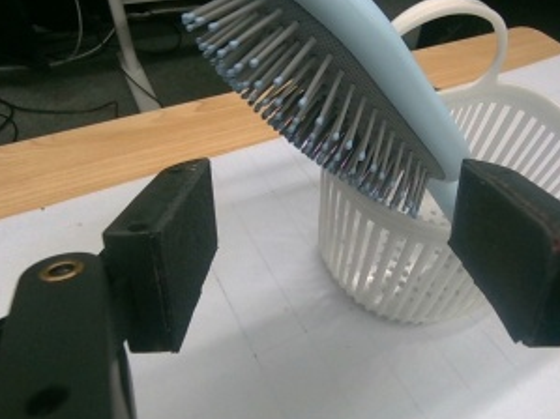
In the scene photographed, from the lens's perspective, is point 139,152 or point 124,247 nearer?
point 124,247

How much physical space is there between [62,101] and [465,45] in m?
1.361

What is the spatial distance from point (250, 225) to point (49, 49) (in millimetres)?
1664

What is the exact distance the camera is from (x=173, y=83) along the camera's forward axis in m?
1.535

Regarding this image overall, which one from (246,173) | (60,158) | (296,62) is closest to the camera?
(296,62)

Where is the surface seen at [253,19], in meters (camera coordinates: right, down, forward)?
(-0.007, -0.053, 0.114)

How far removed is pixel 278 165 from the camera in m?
0.309

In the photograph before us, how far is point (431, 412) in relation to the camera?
0.643 feet

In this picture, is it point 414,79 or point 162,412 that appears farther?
point 162,412

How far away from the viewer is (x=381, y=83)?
0.370 feet

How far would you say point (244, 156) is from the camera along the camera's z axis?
0.313 m

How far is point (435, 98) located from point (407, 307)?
4.81 inches

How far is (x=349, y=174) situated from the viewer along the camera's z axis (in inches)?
5.52

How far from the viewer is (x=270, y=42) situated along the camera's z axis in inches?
4.39

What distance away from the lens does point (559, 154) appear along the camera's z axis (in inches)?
8.27

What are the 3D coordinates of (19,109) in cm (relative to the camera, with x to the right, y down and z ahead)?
(-84.6, -32.7, 140.4)

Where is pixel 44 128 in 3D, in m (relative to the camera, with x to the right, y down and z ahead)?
(-0.741, -0.257, 1.351)

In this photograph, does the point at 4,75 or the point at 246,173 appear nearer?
the point at 246,173

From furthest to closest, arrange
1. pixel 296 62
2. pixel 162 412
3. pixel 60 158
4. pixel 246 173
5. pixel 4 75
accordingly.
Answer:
1. pixel 4 75
2. pixel 60 158
3. pixel 246 173
4. pixel 162 412
5. pixel 296 62

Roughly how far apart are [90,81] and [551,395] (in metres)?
1.650

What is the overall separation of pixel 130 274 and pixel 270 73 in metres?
0.066

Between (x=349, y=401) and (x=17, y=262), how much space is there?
203mm

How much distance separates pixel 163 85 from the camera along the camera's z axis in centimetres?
152.6
